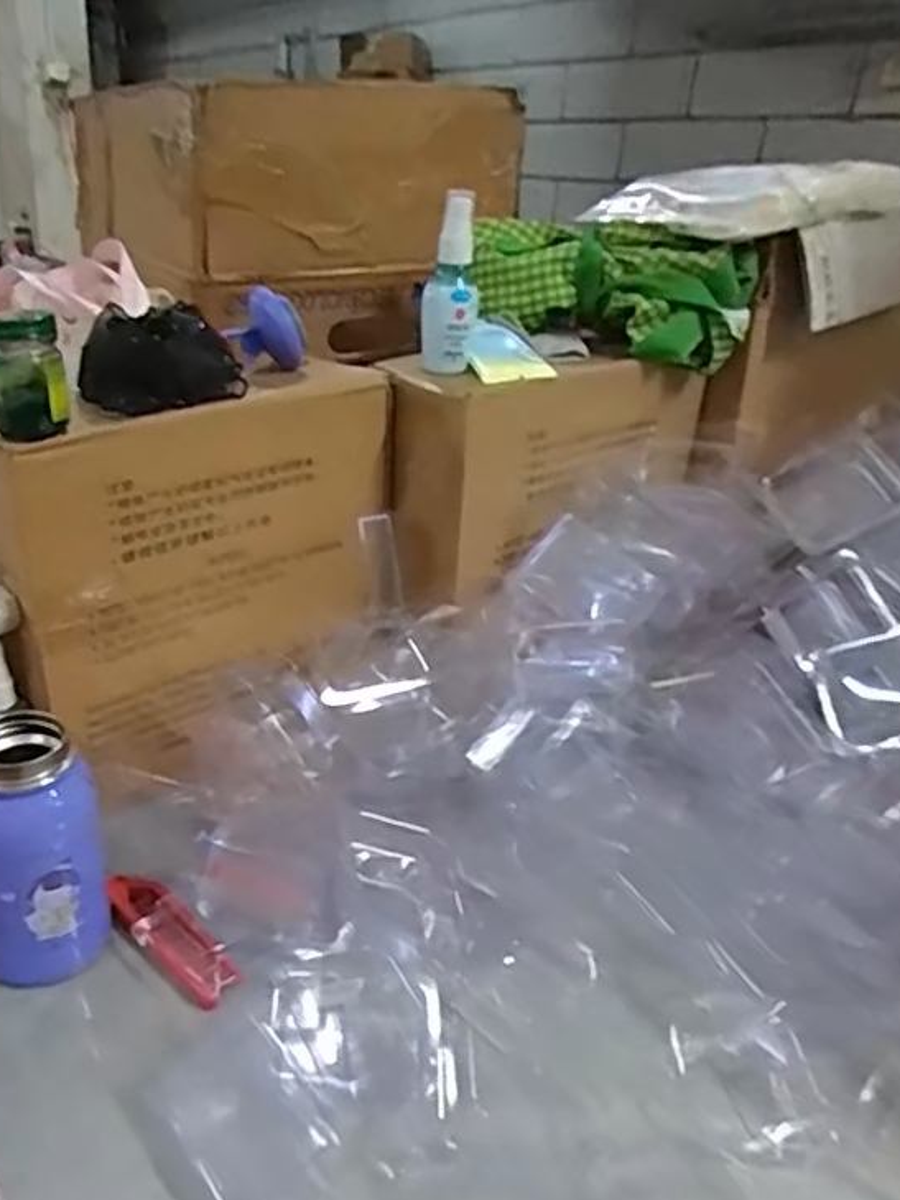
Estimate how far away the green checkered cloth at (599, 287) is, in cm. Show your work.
Edges: (473, 262), (750, 313)
Real span ≈ 22.2 cm
Span in pixels = √((750 - 473)² + (313 - 262)²) = 282 px
Focal length ≈ 940 px
Distance from the camera = focal length · real span / span in pixels = 940 · 22.2 / 282 = 74.0 cm
